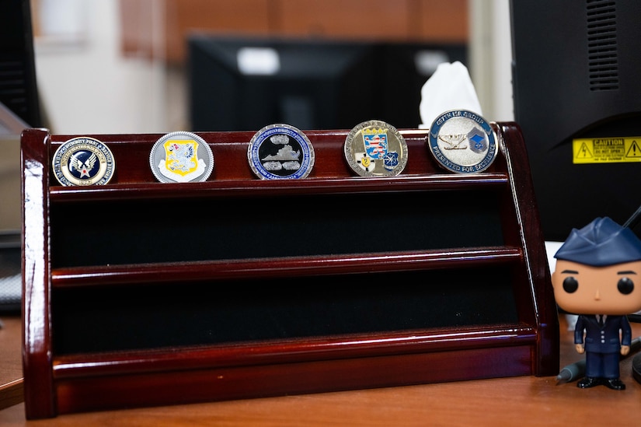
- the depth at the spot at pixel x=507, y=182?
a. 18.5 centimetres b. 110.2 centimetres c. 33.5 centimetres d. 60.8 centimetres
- d. 60.8 centimetres
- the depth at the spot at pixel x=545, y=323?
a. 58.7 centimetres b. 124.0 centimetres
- a. 58.7 centimetres
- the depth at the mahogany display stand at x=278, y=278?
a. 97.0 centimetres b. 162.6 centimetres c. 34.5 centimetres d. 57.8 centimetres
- d. 57.8 centimetres
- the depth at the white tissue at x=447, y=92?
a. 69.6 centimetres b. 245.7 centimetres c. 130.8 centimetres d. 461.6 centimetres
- a. 69.6 centimetres
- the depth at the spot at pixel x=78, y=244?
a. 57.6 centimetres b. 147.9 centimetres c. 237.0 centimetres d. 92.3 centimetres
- a. 57.6 centimetres
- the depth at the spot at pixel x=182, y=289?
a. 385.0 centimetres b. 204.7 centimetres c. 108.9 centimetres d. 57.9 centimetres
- d. 57.9 centimetres
